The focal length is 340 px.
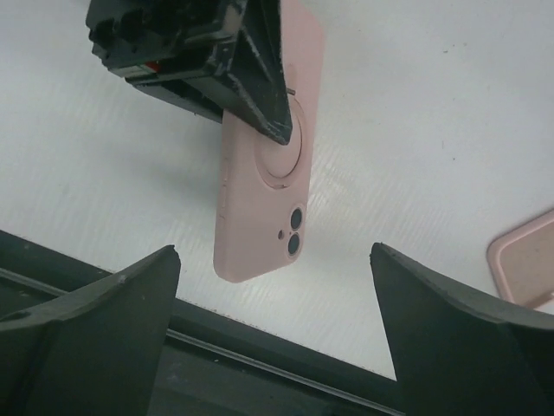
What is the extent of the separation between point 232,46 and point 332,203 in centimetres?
16.1

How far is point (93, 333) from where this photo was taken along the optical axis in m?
0.080

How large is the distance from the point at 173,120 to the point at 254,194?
94 mm

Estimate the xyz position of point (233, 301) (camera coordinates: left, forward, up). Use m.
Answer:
(0.036, 0.268, -0.070)

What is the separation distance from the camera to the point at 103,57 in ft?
0.459

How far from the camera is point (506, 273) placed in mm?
299

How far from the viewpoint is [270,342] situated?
0.281m

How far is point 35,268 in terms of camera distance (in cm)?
24.0

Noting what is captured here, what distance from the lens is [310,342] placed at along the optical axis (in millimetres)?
286

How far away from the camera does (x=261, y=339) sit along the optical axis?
279 mm

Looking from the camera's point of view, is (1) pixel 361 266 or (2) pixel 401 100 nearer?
(2) pixel 401 100

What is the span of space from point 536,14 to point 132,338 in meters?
0.345

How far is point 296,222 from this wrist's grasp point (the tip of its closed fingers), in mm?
81

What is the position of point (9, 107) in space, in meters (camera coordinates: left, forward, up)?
(0.175, 0.218, 0.068)

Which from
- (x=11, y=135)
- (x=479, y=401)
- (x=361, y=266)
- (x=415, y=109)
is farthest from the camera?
(x=361, y=266)

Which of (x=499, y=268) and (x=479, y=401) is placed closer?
(x=479, y=401)

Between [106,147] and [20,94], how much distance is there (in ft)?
0.199

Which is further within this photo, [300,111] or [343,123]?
[343,123]

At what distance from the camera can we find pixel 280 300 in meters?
0.274

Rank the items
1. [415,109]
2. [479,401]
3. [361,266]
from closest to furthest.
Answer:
[479,401], [415,109], [361,266]

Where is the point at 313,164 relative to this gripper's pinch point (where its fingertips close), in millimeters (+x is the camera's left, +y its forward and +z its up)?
(-28, 107, 54)

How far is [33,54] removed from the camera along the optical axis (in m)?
0.214

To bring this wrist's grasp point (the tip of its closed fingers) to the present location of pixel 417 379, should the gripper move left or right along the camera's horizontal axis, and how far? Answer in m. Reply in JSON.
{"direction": "right", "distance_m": 0.043}

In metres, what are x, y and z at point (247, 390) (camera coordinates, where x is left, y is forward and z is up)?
(0.026, 0.282, -0.149)

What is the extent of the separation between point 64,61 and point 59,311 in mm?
204

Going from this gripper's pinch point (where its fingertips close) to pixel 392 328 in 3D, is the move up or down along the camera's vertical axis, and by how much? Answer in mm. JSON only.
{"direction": "down", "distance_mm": 24}

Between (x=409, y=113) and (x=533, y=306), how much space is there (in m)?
0.211
